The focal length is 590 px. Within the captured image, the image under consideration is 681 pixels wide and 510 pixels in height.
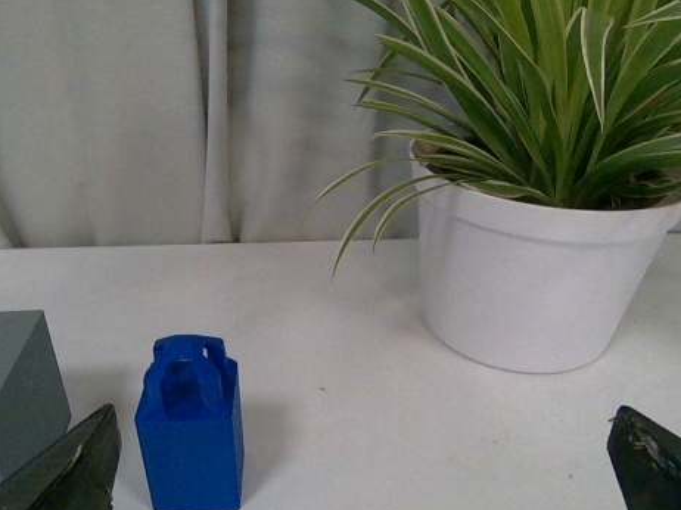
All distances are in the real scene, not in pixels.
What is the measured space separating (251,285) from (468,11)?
0.923ft

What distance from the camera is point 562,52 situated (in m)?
0.334

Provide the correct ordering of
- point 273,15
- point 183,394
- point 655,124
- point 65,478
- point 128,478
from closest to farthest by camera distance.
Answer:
point 65,478, point 183,394, point 128,478, point 655,124, point 273,15

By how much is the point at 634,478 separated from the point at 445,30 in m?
0.332

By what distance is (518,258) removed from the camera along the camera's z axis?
367mm

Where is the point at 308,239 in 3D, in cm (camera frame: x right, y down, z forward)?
(-3.3, -1.5, 60.1)

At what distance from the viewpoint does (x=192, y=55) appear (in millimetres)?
473

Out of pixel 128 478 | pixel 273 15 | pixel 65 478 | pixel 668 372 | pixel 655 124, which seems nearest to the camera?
pixel 65 478

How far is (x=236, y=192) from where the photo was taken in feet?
1.844

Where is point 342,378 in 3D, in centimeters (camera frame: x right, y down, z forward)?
(0.1, 8.6, 40.7)

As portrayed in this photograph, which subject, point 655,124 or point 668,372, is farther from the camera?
point 668,372

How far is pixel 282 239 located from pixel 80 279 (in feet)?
0.648

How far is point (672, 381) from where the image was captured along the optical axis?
420 mm

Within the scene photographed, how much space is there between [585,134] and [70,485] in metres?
0.359

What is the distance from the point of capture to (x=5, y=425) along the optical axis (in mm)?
264

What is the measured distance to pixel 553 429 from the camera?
0.370 metres

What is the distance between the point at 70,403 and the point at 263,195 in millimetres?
269

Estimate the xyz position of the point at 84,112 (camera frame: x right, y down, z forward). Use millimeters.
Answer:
(-222, -123, 501)

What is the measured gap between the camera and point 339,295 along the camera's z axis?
508 millimetres

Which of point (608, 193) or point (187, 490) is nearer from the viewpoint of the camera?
point (187, 490)

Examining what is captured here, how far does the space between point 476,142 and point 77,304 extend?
1.129ft

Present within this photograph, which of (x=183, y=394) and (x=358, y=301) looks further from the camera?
(x=358, y=301)

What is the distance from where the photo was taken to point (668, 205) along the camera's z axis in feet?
1.153
